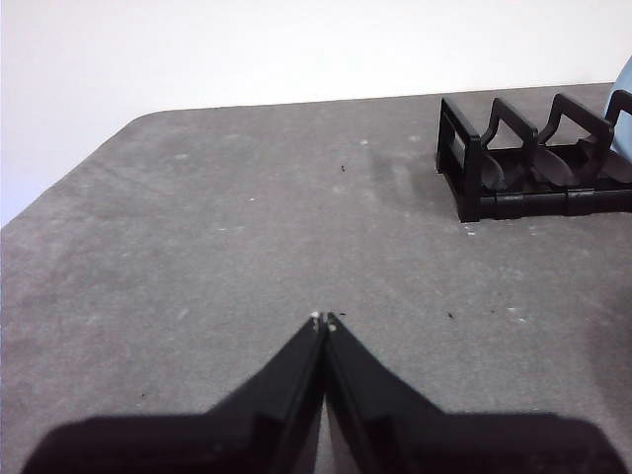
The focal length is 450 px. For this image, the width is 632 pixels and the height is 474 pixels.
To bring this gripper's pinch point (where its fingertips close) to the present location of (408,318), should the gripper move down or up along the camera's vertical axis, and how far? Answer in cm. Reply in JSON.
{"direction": "down", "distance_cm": 2.7}

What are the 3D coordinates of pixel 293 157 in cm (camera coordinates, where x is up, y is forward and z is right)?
(9.8, 54.5, -3.6)

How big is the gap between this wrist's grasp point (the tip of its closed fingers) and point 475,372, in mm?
165

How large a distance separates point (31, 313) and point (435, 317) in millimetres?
291

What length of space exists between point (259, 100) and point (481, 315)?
21.66 inches

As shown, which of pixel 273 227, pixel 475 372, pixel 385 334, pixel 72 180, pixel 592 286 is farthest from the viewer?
pixel 72 180

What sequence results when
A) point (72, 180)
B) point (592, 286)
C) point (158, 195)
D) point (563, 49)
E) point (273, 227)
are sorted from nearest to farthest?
point (592, 286) < point (273, 227) < point (158, 195) < point (72, 180) < point (563, 49)

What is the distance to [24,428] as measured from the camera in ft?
0.818

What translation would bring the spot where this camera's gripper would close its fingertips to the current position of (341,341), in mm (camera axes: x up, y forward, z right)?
(1, -22, 4)

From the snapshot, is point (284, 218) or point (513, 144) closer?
point (284, 218)

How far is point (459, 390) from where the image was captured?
9.92 inches

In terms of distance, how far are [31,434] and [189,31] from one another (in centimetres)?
59.7

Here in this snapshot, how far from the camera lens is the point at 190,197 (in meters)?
0.472

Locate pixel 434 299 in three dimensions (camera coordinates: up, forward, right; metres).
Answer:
(-0.043, 0.316, 0.078)

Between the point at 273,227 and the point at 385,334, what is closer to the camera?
the point at 385,334

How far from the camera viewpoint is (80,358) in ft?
0.952

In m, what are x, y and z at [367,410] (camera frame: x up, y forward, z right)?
(-0.030, 0.079, 0.008)

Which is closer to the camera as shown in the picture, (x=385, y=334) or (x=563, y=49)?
(x=385, y=334)

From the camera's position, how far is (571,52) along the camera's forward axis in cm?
70.1

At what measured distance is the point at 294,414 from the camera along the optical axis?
0.083m

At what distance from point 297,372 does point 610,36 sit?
0.815 m

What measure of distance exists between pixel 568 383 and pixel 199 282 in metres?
0.256

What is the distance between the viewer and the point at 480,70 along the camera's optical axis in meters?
0.712

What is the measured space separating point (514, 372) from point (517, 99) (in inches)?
21.20

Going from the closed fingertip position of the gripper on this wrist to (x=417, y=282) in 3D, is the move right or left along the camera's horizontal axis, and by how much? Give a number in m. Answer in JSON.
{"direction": "right", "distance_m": 0.070}

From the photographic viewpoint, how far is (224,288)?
34.0 centimetres

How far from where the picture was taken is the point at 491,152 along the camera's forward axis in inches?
18.74
